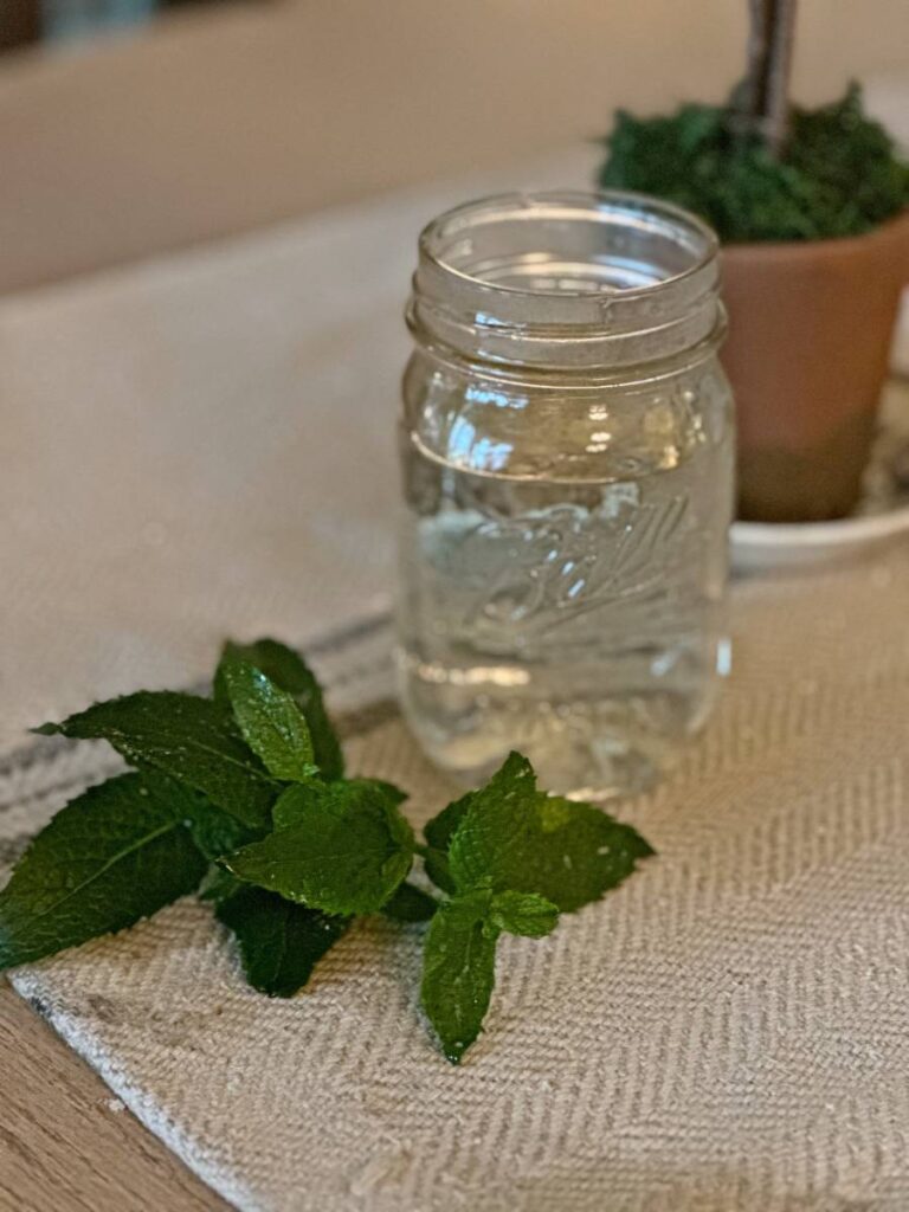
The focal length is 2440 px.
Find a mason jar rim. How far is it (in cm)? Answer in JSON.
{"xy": [567, 281], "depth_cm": 59.7}
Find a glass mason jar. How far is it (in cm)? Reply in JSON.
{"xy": [562, 489], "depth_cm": 56.6}
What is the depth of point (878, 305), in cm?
62.2
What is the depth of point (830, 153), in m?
0.628
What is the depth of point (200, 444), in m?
0.720
